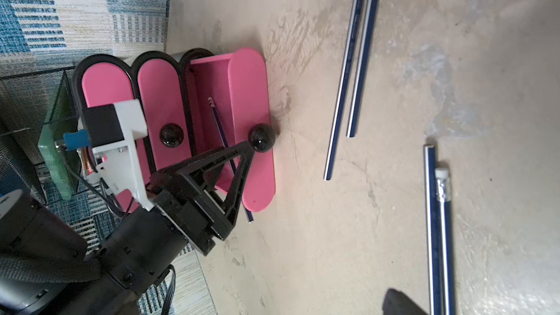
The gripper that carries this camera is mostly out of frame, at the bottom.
**Question:** Would the hand remain short of the shiny black ball knob located at x=261, y=137 following a 320 millimeters forward move along its axis? Answer in JSON.
**Answer:** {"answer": false}

